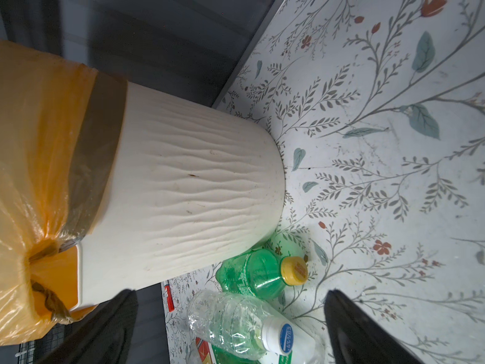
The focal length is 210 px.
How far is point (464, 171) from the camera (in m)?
0.161
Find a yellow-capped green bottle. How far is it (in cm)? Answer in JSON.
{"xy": [253, 273], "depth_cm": 27.4}
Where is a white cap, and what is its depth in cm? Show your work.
Position in the image: (276, 331)
Edges: (261, 332), (293, 338)
Apparent span = √((293 − 261)² + (338 − 332)²) = 33 px
Real span ≈ 3.5 cm
Depth = focal length × real span / apparent span = 210 × 3.5 / 33 = 22.3 cm
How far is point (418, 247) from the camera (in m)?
0.183
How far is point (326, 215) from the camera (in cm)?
25.1
